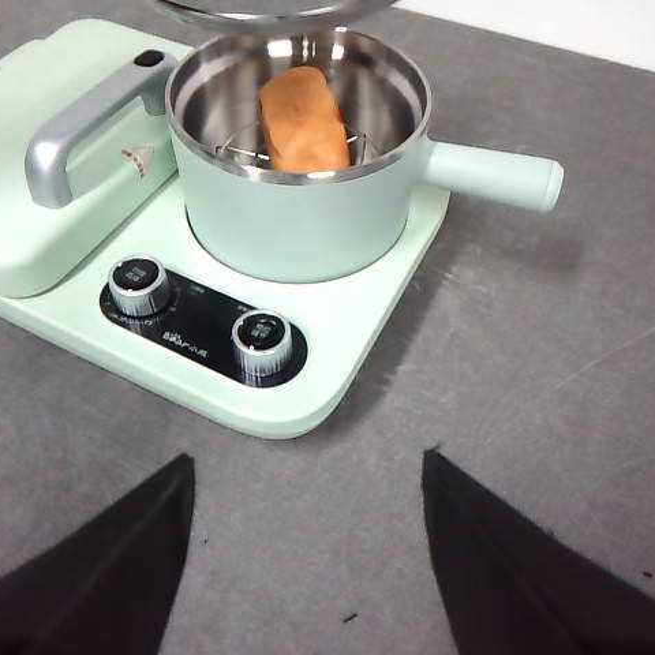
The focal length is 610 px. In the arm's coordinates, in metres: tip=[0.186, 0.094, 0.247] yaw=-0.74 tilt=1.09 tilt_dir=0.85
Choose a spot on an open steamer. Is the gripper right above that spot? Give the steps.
Open steamer: pixel (296, 205)
Spot straight below the gripper: below the picture
Gap right in the picture ≈ -0.010 m
Gap up in the picture ≈ 0.211 m
Picture right, in the arm's axes = (cos(yaw), sin(yaw)) = (cos(-0.74), sin(-0.74)) = (0.738, -0.674)
Picture up, in the arm's axes = (-sin(yaw), cos(yaw)) = (0.674, 0.738)
Move = gap right × picture right + gap up × picture up = -0.010 × (0.738, -0.674) + 0.211 × (0.674, 0.738) = (0.135, 0.162) m
New position = tip + move = (0.186, 0.094) + (0.135, 0.162) = (0.321, 0.256) m
Distance to move = √(0.135² + 0.162²) = 0.211 m
Lined up (within 0.02 m)? 0.211 ≥ 0.02, so no
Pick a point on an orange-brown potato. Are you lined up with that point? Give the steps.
Orange-brown potato: pixel (302, 118)
Spot straight below the gripper: below the picture
Gap right in the picture ≈ -0.006 m
Gap up in the picture ≈ 0.268 m
Picture right, in the arm's axes = (cos(yaw), sin(yaw)) = (cos(-0.74), sin(-0.74)) = (0.738, -0.674)
Picture up, in the arm's axes = (-sin(yaw), cos(yaw)) = (0.674, 0.738)
Move = gap right × picture right + gap up × picture up = -0.006 × (0.738, -0.674) + 0.268 × (0.674, 0.738) = (0.176, 0.202) m
New position = tip + move = (0.186, 0.094) + (0.176, 0.202) = (0.362, 0.296) m
Distance to move = √(0.176² + 0.202²) = 0.268 m
Lined up (within 0.02 m)? 0.268 ≥ 0.02, so no
